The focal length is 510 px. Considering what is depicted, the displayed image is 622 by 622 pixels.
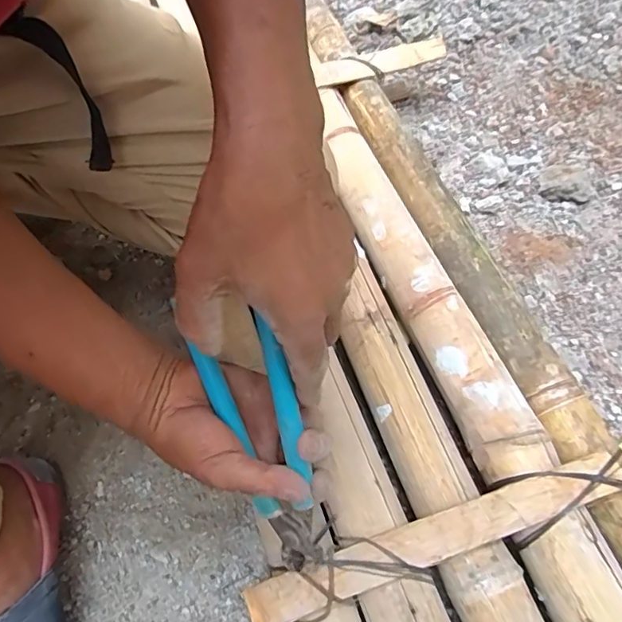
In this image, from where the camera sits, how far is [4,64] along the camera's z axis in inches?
13.67

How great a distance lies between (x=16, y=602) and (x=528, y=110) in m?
0.85

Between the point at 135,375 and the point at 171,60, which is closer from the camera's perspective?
the point at 135,375

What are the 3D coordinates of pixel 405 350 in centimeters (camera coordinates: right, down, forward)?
(8.8, 3.9, 49.4)

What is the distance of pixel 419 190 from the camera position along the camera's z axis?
0.60 meters

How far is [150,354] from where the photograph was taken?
339 mm

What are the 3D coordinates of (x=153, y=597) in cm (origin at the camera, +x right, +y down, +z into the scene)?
(-14.1, 25.5, 42.6)

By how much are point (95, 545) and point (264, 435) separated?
222 millimetres

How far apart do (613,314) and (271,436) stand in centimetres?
43.0

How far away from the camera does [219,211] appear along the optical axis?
0.23 m

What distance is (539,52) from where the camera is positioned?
33.26 inches

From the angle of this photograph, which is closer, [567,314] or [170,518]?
[170,518]

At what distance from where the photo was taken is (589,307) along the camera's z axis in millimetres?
591

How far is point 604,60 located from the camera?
0.84 m

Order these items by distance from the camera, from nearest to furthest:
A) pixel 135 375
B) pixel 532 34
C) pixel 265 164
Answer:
pixel 265 164, pixel 135 375, pixel 532 34

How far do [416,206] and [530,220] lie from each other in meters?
0.16

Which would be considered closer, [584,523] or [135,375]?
[135,375]

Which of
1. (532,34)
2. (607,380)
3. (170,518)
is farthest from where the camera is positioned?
(532,34)

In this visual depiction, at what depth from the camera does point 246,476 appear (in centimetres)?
32.2

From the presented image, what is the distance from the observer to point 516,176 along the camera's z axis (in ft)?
2.29

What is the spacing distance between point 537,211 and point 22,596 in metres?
0.67

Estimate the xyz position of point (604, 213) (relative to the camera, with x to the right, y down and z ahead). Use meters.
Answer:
(0.351, -0.116, 0.660)

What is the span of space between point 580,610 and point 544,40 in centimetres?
81.6
